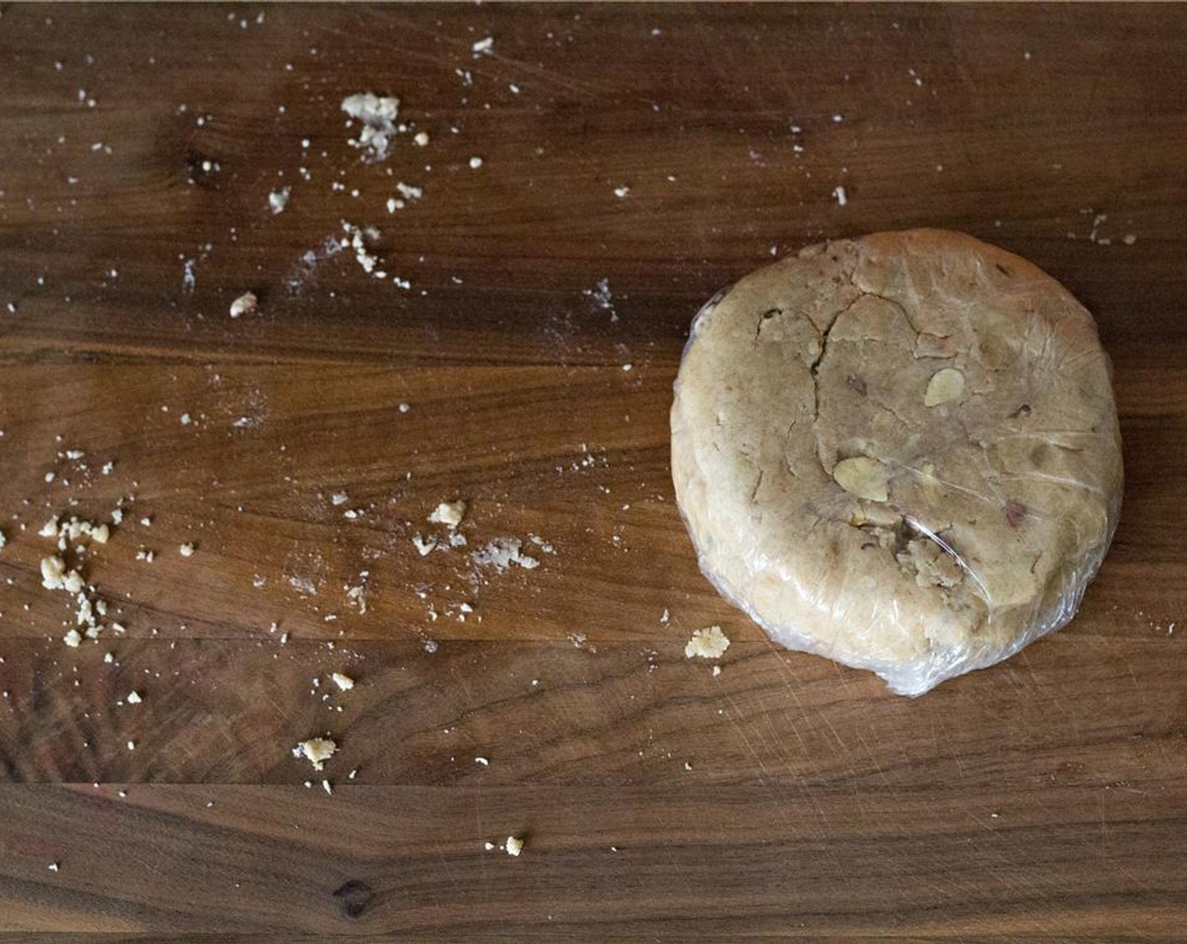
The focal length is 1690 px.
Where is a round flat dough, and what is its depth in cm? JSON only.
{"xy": [899, 453], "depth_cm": 49.8}
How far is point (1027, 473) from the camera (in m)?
0.50
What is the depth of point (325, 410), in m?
0.56
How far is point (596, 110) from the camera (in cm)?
57.1
